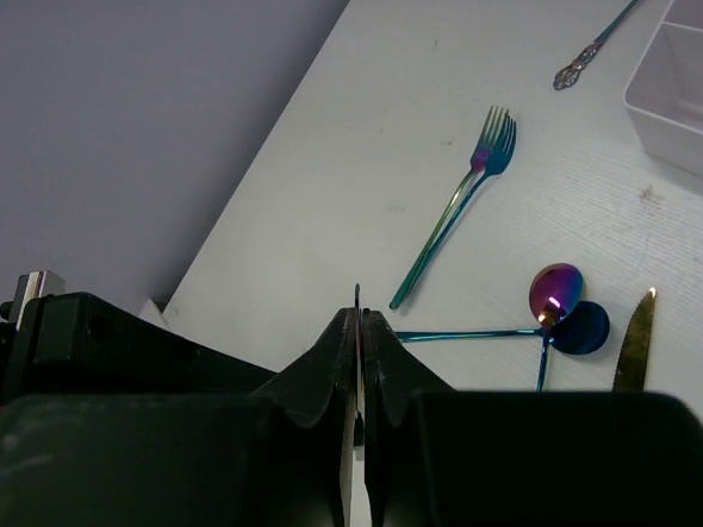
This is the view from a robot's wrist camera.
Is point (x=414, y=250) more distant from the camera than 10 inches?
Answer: Yep
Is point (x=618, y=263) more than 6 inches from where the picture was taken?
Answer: Yep
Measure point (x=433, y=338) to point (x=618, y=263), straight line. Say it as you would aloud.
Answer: Six inches
